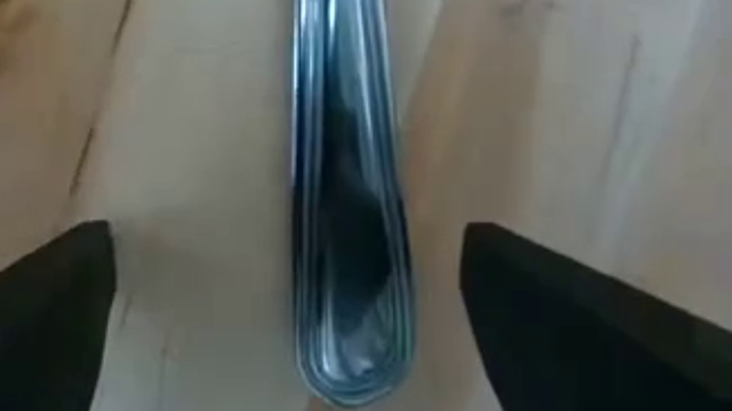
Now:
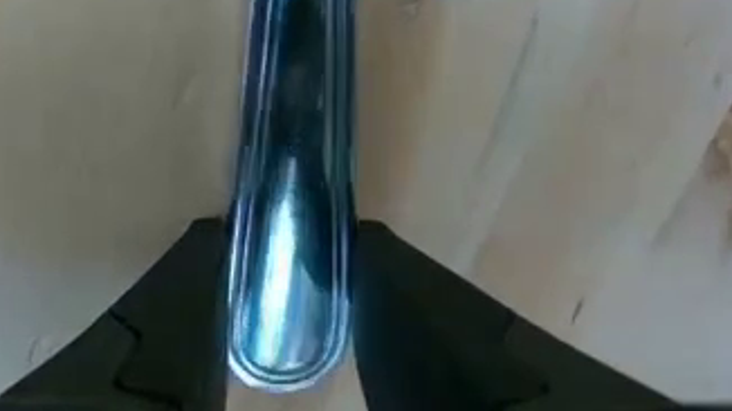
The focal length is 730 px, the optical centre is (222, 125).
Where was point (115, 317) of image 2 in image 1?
on the gripper
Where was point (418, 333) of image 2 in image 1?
on the gripper
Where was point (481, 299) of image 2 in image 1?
on the gripper
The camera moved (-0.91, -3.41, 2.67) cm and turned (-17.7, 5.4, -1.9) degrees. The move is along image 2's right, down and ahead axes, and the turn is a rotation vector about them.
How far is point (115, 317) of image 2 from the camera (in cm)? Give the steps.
Match in image 1: it moves with the camera, so can't triangulate
Estimated depth: about 7.4 cm
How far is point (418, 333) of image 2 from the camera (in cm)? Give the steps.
Match in image 1: it moves with the camera, so can't triangulate
Estimated depth: about 7.5 cm
